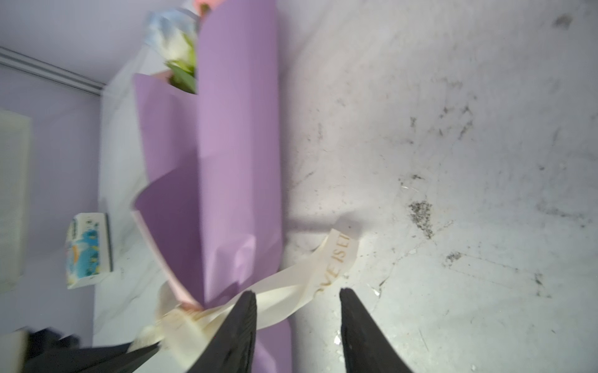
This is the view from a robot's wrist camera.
Euclidean distance to the cream lettered ribbon near (185,329) from fingertips = 4.6 in
